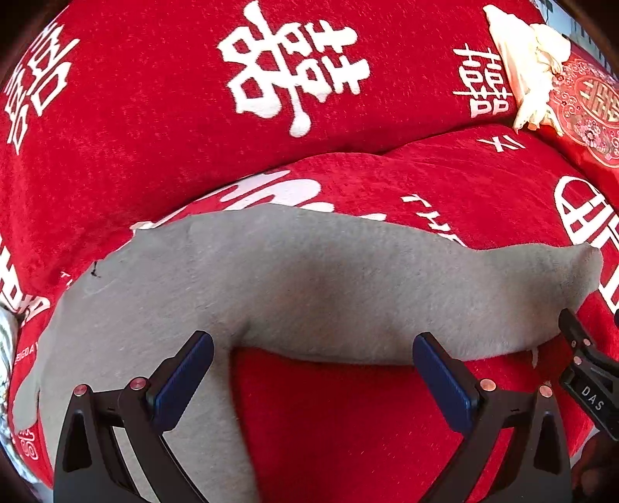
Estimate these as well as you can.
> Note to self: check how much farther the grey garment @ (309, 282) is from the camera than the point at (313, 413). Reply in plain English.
I'd say 5.3 centimeters.
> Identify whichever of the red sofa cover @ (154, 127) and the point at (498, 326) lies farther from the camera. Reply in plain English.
Probably the red sofa cover @ (154, 127).
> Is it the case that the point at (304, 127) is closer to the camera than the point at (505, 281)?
No
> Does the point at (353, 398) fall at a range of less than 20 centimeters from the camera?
Yes
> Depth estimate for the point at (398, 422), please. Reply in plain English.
About 11.6 centimeters from the camera.
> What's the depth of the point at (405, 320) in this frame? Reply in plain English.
The point at (405, 320) sits about 15.2 centimeters away.
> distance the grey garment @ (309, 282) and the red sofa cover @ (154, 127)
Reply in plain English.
Estimated: 25.7 centimeters.
